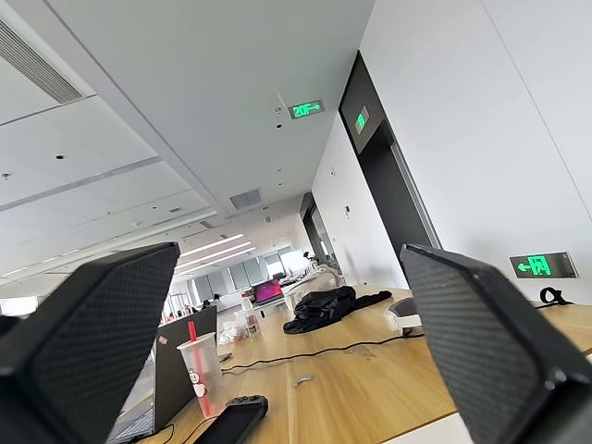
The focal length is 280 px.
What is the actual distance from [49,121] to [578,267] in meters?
3.422

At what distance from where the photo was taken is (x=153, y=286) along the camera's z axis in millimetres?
79

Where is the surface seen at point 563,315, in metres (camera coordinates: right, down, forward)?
(0.504, 0.149, 0.525)

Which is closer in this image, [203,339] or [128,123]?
[203,339]

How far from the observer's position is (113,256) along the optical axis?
70 mm

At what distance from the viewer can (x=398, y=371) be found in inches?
21.85

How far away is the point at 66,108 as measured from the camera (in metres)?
2.058

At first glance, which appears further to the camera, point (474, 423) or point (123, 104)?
point (123, 104)

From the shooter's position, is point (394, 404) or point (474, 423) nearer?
point (474, 423)

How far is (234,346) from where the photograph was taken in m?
1.349

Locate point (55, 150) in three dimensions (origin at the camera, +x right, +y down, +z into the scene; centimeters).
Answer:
(-205.1, -73.8, 237.4)

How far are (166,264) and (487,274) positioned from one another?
0.284 feet

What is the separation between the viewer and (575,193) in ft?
3.931

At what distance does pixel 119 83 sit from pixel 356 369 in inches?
90.84

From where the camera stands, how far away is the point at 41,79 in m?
1.759

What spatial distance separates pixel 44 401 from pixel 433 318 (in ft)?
0.284

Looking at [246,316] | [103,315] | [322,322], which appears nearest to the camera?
[103,315]

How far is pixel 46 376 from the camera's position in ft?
0.157

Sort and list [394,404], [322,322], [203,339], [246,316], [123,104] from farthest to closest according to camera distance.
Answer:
[123,104] → [246,316] → [322,322] → [203,339] → [394,404]

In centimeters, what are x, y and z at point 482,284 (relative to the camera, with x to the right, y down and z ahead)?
(4.0, 1.0, 6.0)

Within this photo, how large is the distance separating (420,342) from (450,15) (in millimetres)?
1837

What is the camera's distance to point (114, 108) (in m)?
2.097

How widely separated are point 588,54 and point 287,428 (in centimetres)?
158.5
